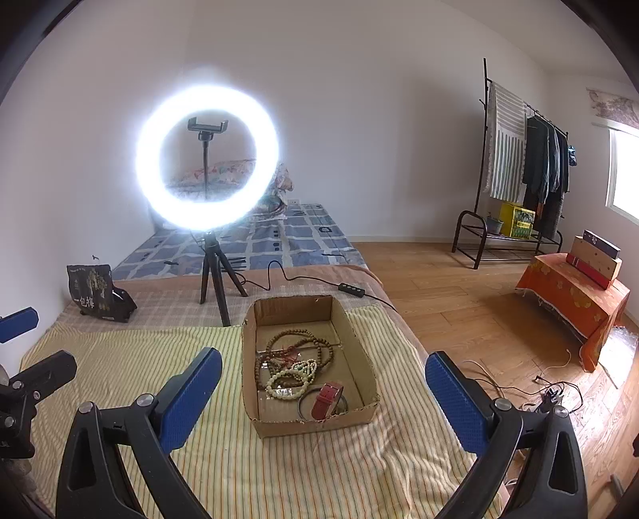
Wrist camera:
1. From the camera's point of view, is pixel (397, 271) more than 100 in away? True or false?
False
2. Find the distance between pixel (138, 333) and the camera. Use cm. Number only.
42.3
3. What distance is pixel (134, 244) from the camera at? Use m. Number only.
0.919
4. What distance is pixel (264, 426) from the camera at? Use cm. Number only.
24.5
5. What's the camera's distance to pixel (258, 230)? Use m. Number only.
1.112
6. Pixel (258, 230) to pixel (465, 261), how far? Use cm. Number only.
152.6
